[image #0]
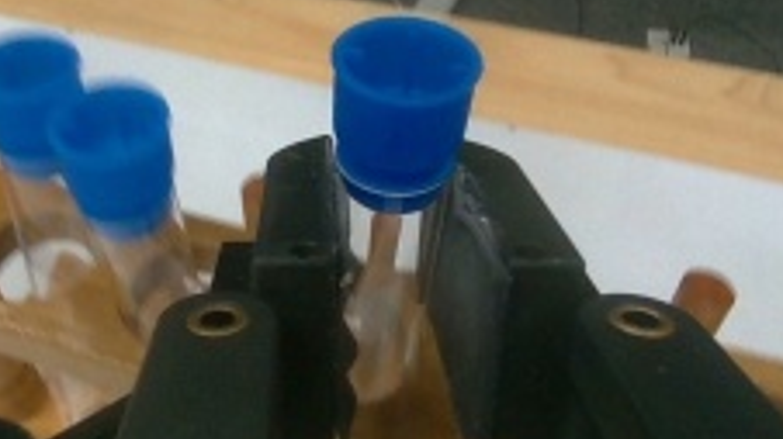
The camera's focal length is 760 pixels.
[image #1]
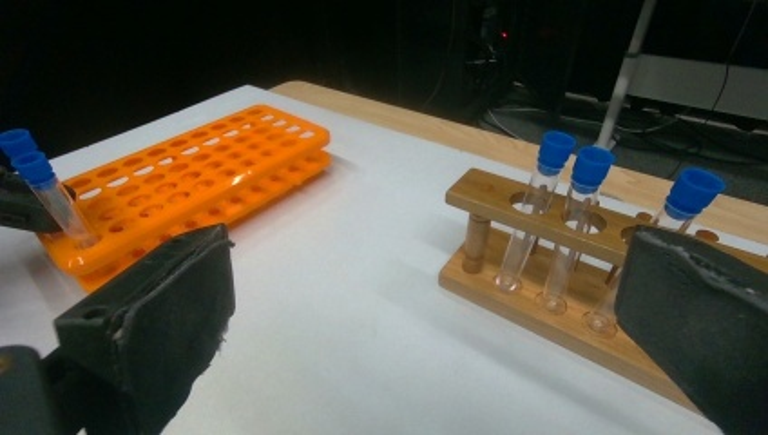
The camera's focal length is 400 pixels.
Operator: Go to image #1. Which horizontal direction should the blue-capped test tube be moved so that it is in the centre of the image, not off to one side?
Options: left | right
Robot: left
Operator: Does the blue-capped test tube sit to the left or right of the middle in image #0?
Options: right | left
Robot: left
